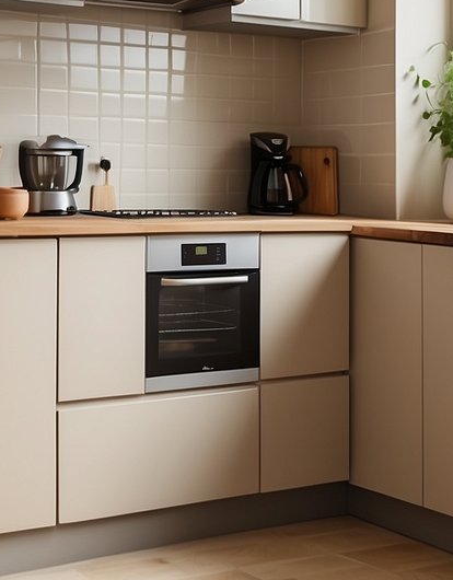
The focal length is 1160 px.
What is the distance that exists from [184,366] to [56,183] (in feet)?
2.48

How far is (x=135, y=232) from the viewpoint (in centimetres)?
319

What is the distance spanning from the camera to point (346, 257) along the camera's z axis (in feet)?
11.9

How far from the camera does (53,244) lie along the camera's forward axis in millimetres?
3062

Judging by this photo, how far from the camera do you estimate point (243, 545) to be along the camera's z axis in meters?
3.40

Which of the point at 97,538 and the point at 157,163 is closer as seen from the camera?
the point at 97,538

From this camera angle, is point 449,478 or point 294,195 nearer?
point 449,478

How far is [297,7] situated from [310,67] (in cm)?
45

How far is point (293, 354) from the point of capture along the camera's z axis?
354 centimetres

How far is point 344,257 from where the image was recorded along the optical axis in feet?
11.8

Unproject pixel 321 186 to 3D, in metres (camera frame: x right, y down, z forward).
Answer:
(0.34, -0.37, 4.17)

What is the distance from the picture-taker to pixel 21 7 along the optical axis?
11.8ft

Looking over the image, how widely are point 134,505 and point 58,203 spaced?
98 cm

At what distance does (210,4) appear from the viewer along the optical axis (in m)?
3.85

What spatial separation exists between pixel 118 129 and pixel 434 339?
134 cm

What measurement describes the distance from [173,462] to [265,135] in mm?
1309

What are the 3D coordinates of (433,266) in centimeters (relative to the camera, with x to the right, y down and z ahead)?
(58, -7, 327)

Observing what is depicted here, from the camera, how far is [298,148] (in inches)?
168

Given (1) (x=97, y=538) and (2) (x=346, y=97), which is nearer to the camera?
(1) (x=97, y=538)

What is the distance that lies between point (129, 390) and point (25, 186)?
2.72ft

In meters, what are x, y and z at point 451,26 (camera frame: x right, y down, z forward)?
(0.79, -0.93, 4.08)
